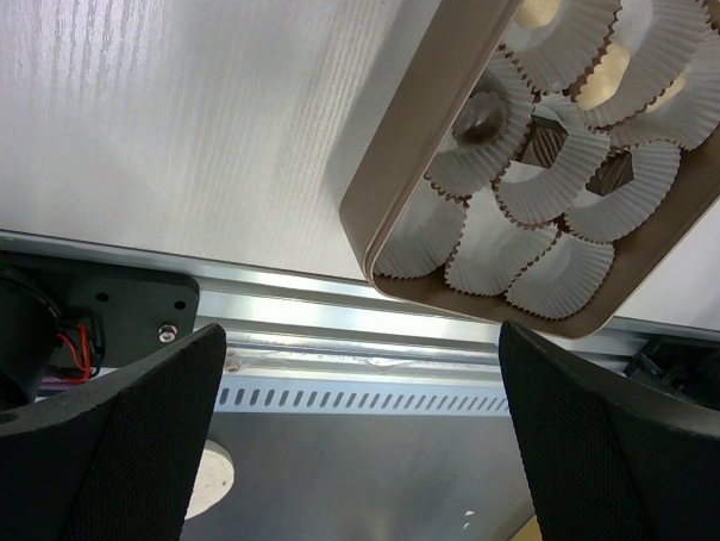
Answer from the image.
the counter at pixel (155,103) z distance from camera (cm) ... 21.3
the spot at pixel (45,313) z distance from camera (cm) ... 23.8
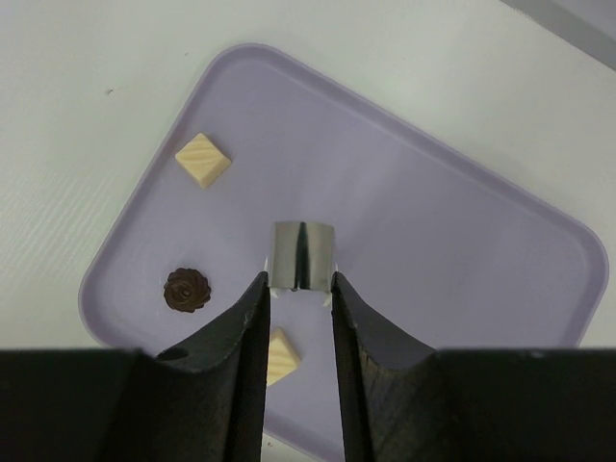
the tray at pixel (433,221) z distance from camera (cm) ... 26.0
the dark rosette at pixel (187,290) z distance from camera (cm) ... 23.7
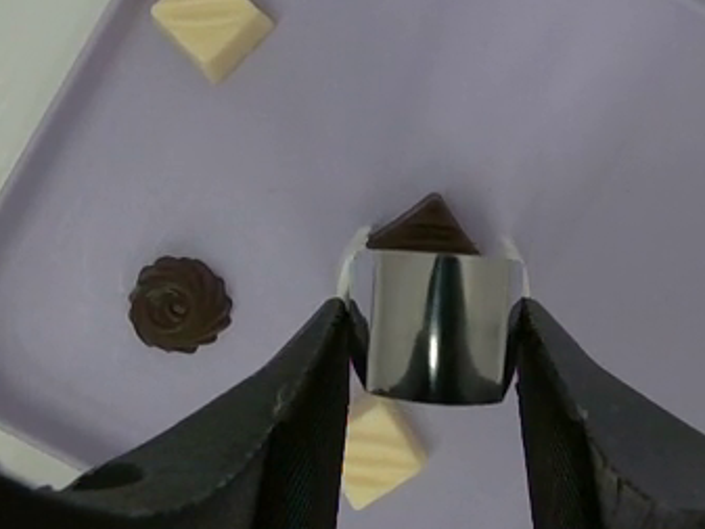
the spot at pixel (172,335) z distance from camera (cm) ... 24.7
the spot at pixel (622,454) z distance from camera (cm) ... 8.0
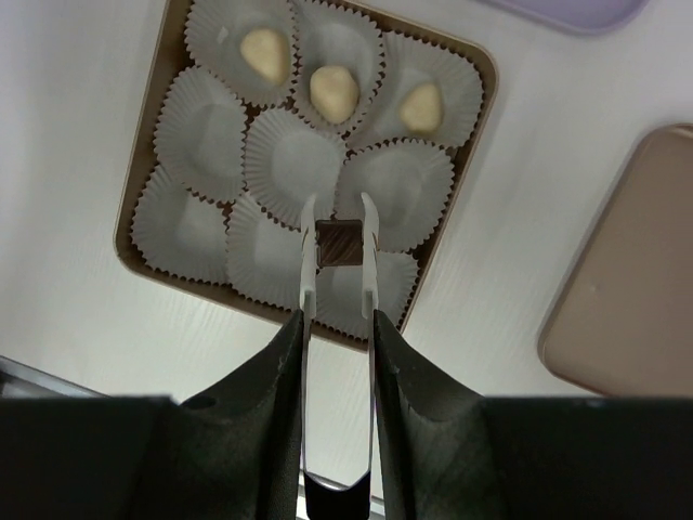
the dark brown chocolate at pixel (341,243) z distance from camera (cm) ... 16.8
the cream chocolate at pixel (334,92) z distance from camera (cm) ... 25.8
